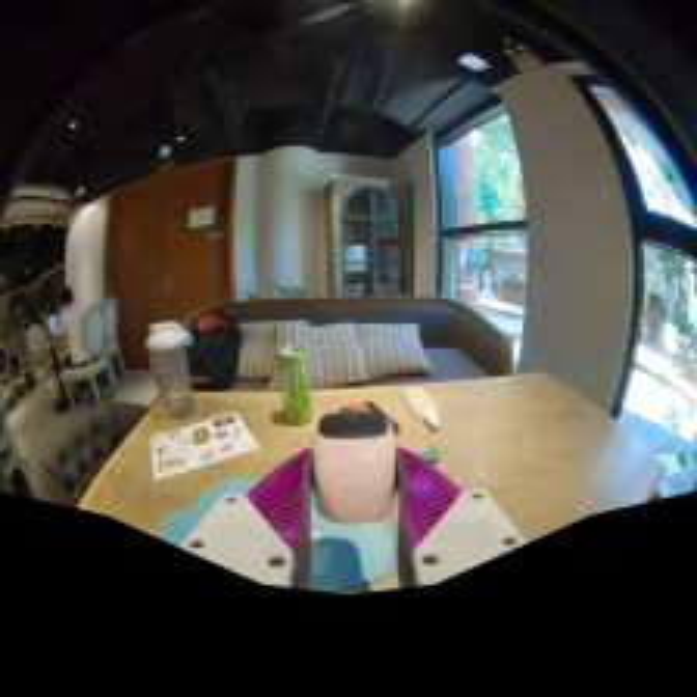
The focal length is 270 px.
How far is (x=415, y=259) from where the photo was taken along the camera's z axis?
259.7cm

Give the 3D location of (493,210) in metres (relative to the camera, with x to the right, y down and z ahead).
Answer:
(1.077, -1.029, 1.631)

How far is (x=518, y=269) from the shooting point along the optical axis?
151.3cm

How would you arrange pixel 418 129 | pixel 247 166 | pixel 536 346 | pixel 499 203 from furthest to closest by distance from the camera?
pixel 247 166 → pixel 418 129 → pixel 499 203 → pixel 536 346

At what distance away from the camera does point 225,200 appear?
253.3cm

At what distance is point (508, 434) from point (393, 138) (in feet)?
10.583

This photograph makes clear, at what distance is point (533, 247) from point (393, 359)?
0.985 m

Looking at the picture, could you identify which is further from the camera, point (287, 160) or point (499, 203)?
point (287, 160)

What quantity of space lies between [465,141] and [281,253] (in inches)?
85.26

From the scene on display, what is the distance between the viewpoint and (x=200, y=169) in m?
2.333

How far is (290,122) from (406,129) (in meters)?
1.249

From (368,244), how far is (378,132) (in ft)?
4.616

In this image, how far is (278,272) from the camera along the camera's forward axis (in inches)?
107.41

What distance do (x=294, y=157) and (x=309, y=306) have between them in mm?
2128

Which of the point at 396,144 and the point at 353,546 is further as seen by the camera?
the point at 396,144

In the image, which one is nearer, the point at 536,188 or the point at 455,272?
the point at 536,188

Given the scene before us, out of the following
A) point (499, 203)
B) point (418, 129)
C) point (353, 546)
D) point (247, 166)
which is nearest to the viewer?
point (353, 546)

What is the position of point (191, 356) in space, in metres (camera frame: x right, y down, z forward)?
(-0.806, 0.044, 1.228)

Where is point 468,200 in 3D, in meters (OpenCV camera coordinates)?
(1.012, -1.247, 1.902)

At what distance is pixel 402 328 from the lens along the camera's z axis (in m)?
1.486

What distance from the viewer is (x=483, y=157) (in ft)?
5.096

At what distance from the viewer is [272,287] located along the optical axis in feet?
9.067

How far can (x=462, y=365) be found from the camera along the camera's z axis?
1289 millimetres
